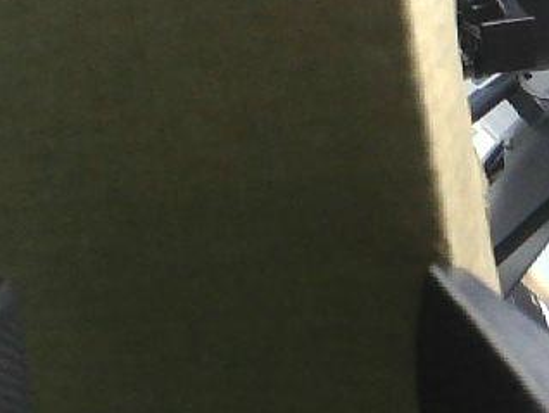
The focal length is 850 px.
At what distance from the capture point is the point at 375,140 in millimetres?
114

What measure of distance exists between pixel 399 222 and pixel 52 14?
0.055m

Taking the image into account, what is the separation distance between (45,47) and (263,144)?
0.108 ft

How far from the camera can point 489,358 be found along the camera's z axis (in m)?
0.097

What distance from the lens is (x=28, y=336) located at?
13.2 centimetres

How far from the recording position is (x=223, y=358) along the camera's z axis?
12.9 centimetres

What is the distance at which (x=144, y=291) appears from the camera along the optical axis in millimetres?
127

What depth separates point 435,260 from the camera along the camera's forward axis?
11.9cm

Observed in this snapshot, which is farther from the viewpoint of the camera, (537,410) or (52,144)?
(52,144)

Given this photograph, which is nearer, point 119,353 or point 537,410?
point 537,410

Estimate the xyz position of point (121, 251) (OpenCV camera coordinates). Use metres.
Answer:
(-0.022, 0.007, 0.125)

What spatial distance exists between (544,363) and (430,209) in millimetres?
29

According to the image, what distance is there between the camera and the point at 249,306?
0.411 feet

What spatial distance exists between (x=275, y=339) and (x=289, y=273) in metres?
0.011

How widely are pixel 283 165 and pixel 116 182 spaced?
0.024 meters

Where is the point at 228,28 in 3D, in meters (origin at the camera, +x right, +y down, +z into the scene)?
(-0.006, -0.024, 0.111)

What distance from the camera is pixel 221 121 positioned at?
116mm

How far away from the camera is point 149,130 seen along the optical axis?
0.118 metres

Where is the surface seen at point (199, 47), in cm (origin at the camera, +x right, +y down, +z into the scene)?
(-1.0, -2.1, 11.2)

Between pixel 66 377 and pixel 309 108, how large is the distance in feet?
0.189

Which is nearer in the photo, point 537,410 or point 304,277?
point 537,410
